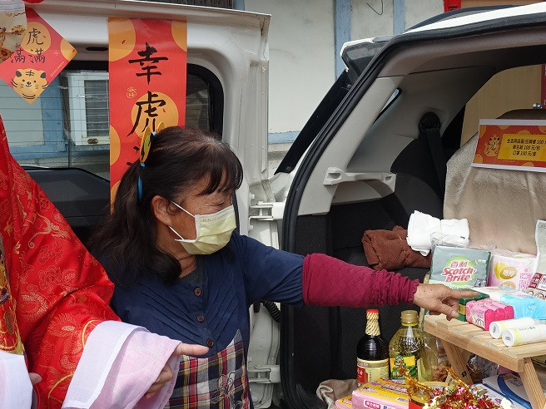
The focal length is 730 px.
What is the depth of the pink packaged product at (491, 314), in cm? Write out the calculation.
Opposite edges: (465, 313), (514, 313)
True size ≈ 15.9 cm
Size in the image = 514 - 465 = 49 px
Depth = focal length · true size / size in the image = 730 · 15.9 / 49 = 236.9 cm
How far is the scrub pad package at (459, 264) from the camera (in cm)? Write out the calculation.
Opposite edges: (430, 266), (488, 266)
True size ≈ 22.1 cm
Size in the image = 488 - 430 = 58 px
Depth = focal length · true size / size in the image = 730 · 22.1 / 58 = 278.2 cm
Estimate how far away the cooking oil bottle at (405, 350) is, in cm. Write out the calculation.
Opposite edges: (403, 311), (403, 381)
True size ≈ 26.4 cm
Size in the image = 381 - 311 = 70 px
Depth = focal length · true size / size in the image = 730 · 26.4 / 70 = 275.3 cm
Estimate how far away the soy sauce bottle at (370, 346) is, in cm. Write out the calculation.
Opposite edges: (372, 308), (372, 381)
True size ≈ 26.5 cm
Size in the image = 381 - 308 = 73 px
Depth = focal length · true size / size in the image = 730 · 26.5 / 73 = 265.0 cm
